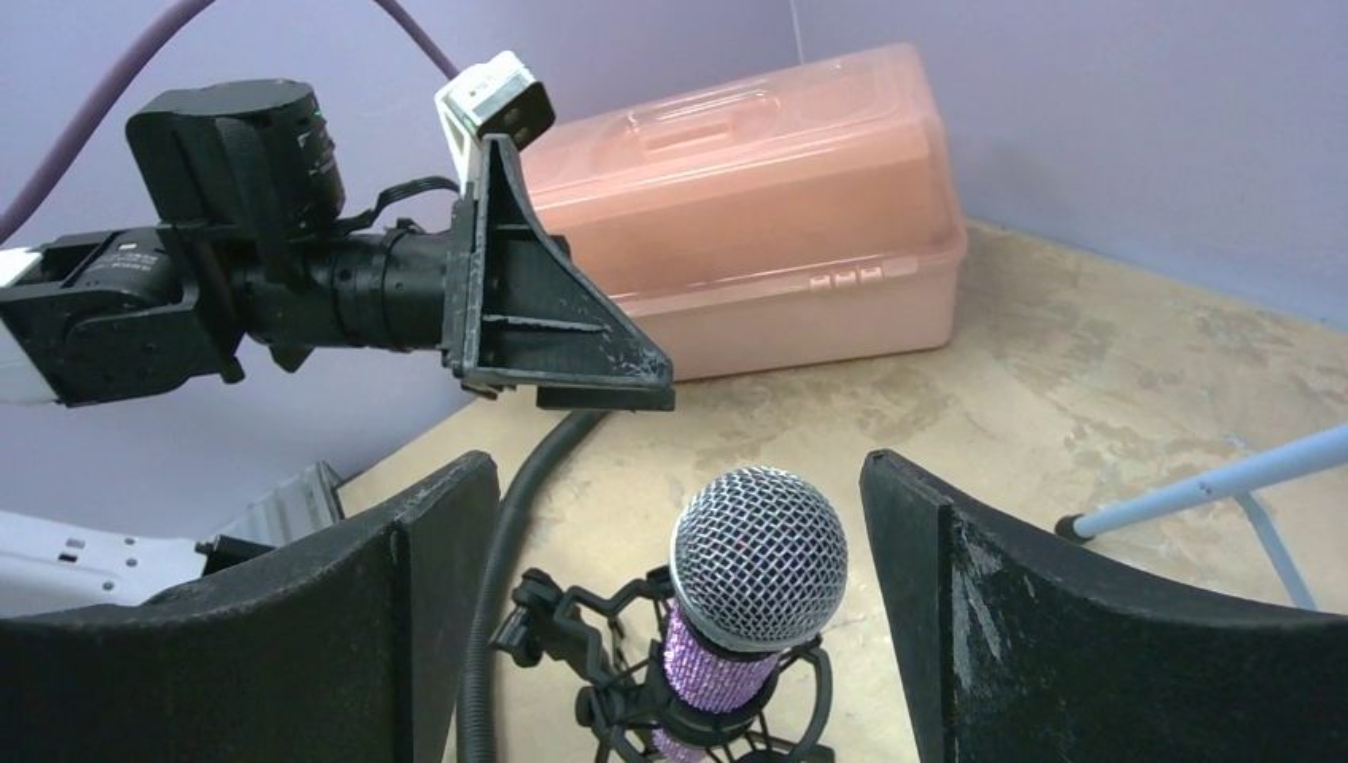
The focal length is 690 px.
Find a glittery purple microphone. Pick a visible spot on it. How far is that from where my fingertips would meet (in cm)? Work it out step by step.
Where the fingertips would meet: at (679, 463), depth ≈ 15.0 cm
Glittery purple microphone: at (760, 541), depth ≈ 18.1 cm
Forward = object depth - fingertip depth = 18.1 - 15.0 = 3.1 cm
Right of the fingertips ≈ 2.1 cm
Down from the fingertips ≈ 2.4 cm
Straight-line distance = √(forward² + right² + down²) = √(3.1² + 2.1² + 2.4²) = 4.4 cm
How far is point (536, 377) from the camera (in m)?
0.270
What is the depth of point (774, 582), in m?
0.180
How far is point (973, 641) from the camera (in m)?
0.093
